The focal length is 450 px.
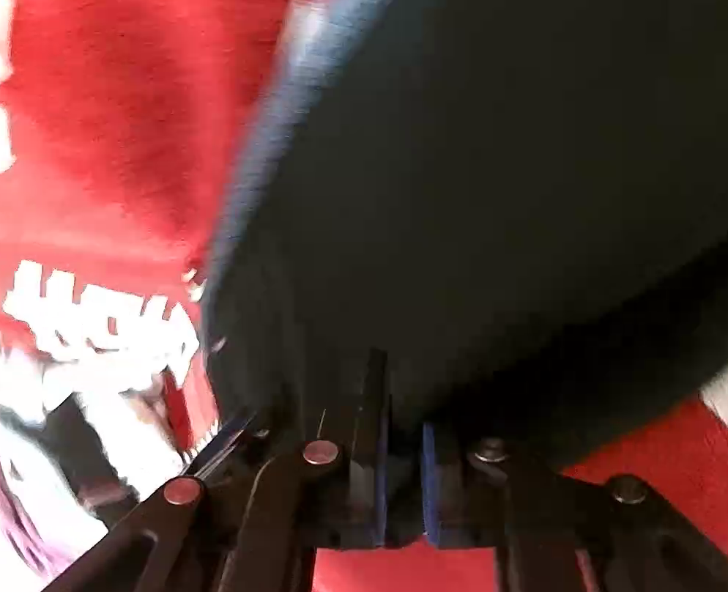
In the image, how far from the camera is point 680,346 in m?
0.079

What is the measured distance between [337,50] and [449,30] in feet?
0.205

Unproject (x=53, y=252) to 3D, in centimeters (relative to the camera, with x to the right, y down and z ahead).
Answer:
(-37.0, -4.1, 44.3)

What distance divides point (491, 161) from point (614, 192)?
3.8 centimetres

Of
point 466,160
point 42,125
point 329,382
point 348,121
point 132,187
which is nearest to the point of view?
point 466,160

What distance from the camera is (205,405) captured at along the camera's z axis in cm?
54.1

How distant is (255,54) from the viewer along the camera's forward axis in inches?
8.83

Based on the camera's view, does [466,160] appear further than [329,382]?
No

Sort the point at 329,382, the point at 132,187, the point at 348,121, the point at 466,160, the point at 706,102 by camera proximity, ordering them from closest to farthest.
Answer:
1. the point at 706,102
2. the point at 466,160
3. the point at 348,121
4. the point at 329,382
5. the point at 132,187

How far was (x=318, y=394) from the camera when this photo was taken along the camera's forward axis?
0.662 feet

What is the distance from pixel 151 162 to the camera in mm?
302

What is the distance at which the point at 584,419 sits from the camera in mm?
99

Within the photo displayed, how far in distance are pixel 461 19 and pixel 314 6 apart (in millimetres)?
109

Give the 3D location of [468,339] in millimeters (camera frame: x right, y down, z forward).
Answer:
(30, 13, 128)

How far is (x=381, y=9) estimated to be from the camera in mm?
140

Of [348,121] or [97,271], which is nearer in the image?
[348,121]

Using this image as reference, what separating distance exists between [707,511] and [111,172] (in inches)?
15.17

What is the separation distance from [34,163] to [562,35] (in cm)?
36.2

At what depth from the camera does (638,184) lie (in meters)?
0.083

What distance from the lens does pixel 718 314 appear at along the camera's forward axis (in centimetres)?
7.1

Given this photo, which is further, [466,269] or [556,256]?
[466,269]

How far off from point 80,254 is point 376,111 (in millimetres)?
459

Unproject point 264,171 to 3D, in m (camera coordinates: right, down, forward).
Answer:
(-0.054, -0.065, 0.229)
